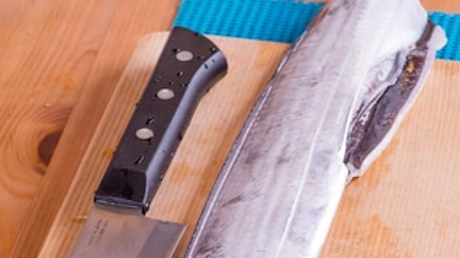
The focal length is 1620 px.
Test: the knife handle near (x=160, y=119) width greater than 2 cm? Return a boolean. True
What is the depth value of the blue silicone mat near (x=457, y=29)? 106.8 cm
